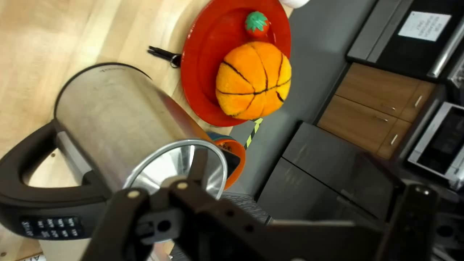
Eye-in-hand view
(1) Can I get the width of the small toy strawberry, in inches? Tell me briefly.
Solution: 1.8 inches wide.
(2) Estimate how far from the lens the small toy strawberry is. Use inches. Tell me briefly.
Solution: I'd estimate 18.4 inches.
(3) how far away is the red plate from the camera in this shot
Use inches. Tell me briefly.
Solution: Depth: 17.8 inches.
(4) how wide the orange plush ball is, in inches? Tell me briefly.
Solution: I'd put it at 5.3 inches.
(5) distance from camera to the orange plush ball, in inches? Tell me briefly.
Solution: I'd say 17.1 inches.
